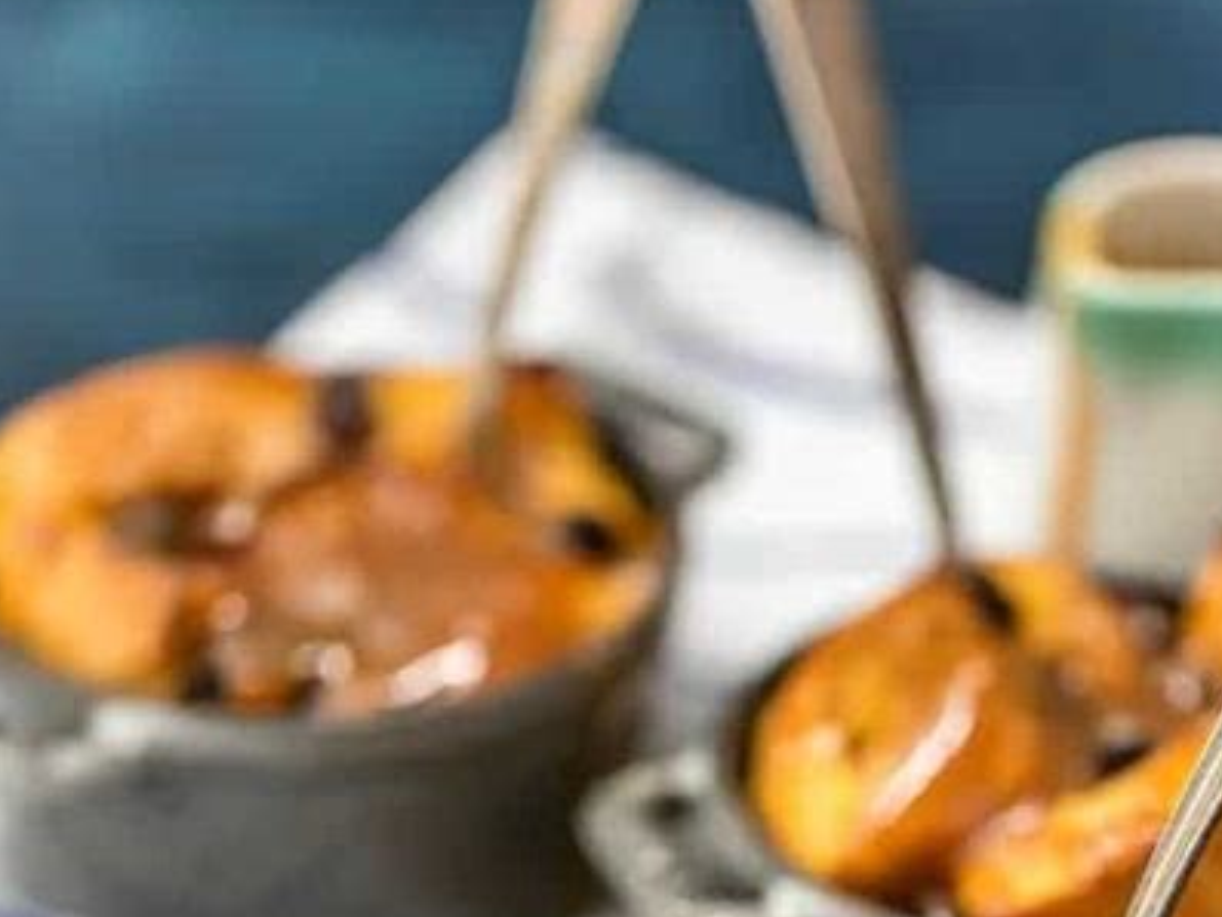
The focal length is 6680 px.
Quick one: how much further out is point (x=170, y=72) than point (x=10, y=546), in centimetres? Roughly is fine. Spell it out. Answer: thirty-three centimetres
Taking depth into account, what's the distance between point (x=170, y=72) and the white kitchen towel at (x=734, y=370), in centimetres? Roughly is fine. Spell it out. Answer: twenty-one centimetres
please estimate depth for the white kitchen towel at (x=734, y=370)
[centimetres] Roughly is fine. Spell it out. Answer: one hundred fifteen centimetres
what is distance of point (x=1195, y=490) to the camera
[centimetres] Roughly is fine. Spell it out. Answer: one hundred one centimetres
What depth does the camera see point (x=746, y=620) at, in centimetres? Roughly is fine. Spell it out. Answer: one hundred eight centimetres
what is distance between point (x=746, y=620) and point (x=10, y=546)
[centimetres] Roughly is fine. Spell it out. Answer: fifteen centimetres
